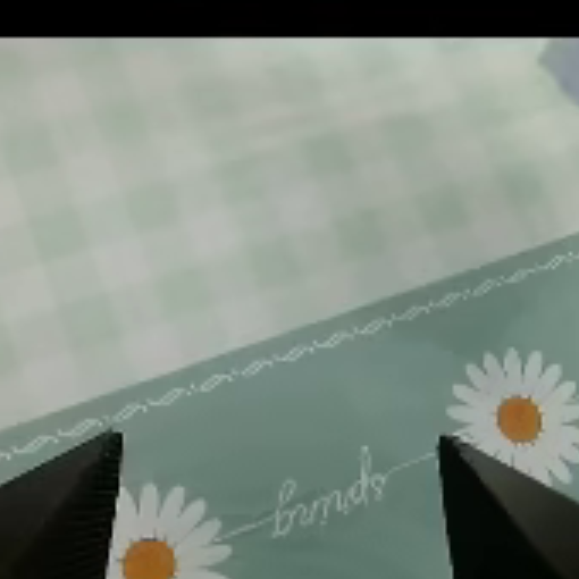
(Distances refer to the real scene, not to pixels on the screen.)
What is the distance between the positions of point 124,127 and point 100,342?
0.18 m

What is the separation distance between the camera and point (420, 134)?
716 millimetres

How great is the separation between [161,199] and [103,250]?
63mm

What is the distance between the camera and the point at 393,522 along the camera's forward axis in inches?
23.89

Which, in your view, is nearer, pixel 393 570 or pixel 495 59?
pixel 393 570

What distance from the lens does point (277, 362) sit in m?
0.63

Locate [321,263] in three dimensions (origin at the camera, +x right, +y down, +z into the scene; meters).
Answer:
(0.026, -0.021, 0.663)

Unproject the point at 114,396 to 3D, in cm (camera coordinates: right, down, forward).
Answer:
(-13.0, 8.0, 60.5)

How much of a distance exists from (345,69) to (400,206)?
135mm

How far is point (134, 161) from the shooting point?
66.9 centimetres

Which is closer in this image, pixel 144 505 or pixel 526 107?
pixel 144 505

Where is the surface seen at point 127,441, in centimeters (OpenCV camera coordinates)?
(-11.8, 11.1, 59.5)

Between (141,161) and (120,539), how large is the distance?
297mm

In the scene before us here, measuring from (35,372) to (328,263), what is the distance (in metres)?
0.24

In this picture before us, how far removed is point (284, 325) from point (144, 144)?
0.19 meters

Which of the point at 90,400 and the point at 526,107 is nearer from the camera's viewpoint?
the point at 90,400

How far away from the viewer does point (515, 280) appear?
2.249 feet

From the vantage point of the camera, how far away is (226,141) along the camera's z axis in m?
0.69

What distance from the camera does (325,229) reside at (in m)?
0.67

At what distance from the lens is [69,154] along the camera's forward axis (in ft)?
2.18

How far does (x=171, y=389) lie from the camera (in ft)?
2.01
